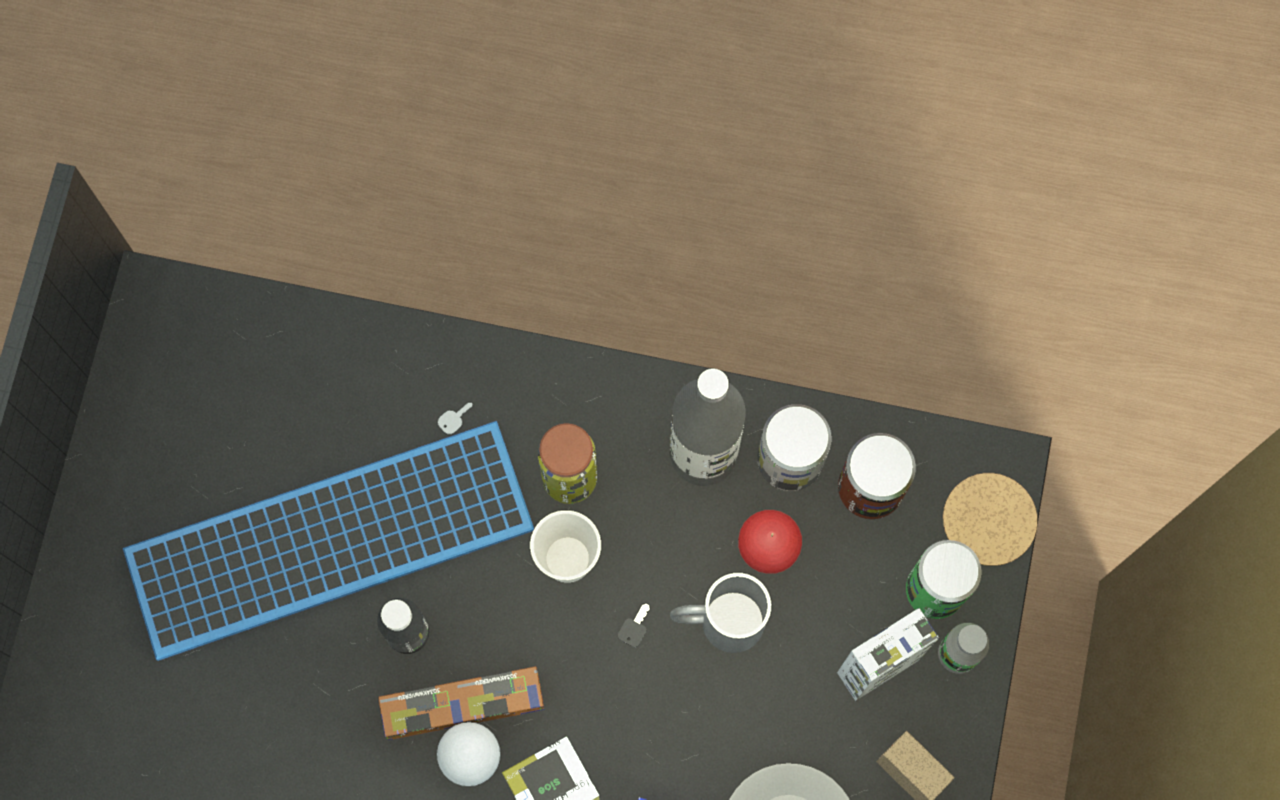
Q: Give me the range from the camera to the spot at pixel [1040, 333]. A rough figure will do.
A: 334 cm from the camera.
Q: Give me the range from the camera to the spot at pixel [386, 703]. A rough figure will do.
A: 240 cm from the camera.
Q: Give me the range from the camera to the bottle at pixel [963, 648]. A rough figure will do.
A: 235 cm from the camera.
Q: Give me the range from the camera to the can at pixel [793, 447]. A rough figure will do.
A: 240 cm from the camera.
